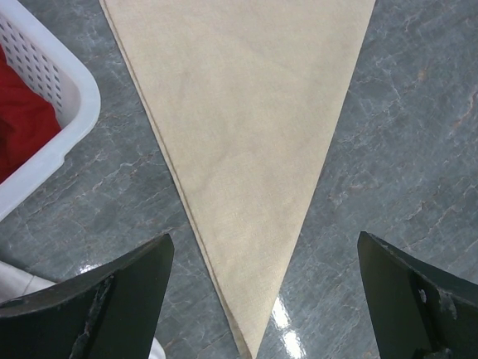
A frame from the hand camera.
Q1. How far must you still advance to be level with the white basket near (45, 64) (mm)?
A1. about 163 mm

Q2. How far do I shift left or right to line up with the white basket near (45, 64) (mm)?
A2. 173 mm left

Q3. Robot self-check: advance 75 mm in gripper direction; still short of the red cloth near (28, 124)? Answer yes or no.
A3. yes

Q4. Which way to the red cloth near (28, 124) from the tool tip, left or right?
A4. left

